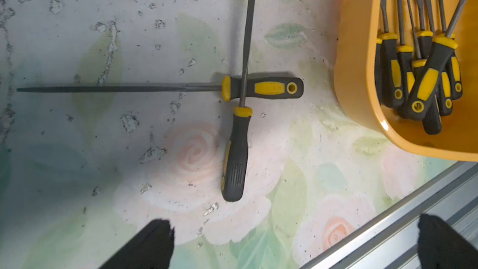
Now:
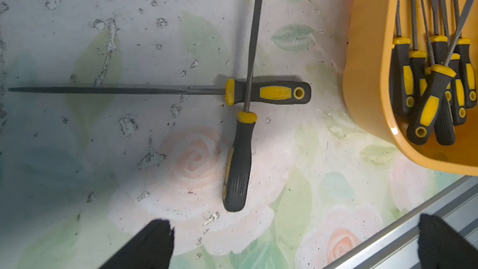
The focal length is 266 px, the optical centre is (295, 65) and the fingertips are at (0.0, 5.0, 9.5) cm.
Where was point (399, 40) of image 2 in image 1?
[386, 35]
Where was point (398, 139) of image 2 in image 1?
[387, 129]
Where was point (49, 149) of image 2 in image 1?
[56, 145]
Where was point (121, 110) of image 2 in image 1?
[123, 108]
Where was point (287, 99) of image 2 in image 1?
[281, 94]
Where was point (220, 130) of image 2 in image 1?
[218, 125]
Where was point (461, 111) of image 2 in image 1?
[447, 102]
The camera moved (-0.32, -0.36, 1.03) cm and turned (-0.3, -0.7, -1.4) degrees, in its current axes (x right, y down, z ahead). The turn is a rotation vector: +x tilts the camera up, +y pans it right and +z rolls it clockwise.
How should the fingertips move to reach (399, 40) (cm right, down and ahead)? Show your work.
Same point in image 1: (386, 35)
Lens distortion: small
Without the rotation = (386, 35) rotated by (0.3, 0.7, 1.4) degrees = (390, 36)
Disparity in x = 390 - 399 = -9 px, too small to triangulate
Depth: about 21.5 cm
Right of the camera = (x - centre x) * depth / focal length = (399 - 295) * 21.5 / 266 = 8.4 cm
Down from the camera = (y - centre y) * depth / focal length = (40 - 65) * 21.5 / 266 = -2.0 cm
From the fingertips = (right, down, depth) - fingertips = (8.4, -2.0, 21.5) - (0.0, 5.0, 9.5) = (8.4, -7.0, 12.0) cm
Would the fingertips close on that exact spot? no
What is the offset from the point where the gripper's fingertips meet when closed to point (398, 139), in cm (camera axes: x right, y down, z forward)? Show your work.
Same point in image 1: (387, 129)
Lens distortion: small
Without the rotation = (387, 129) rotated by (0.3, 0.7, 1.4) degrees = (389, 130)
Disparity in x = 389 - 398 = -9 px, too small to triangulate
Depth: about 14.8 cm
Right of the camera: about 5.8 cm
Down from the camera: about 3.8 cm
From the fingertips = (right, down, depth) - fingertips = (5.8, 3.8, 14.8) - (0.0, 5.0, 9.5) = (5.8, -1.2, 5.3) cm
Would the fingertips close on that exact spot? no
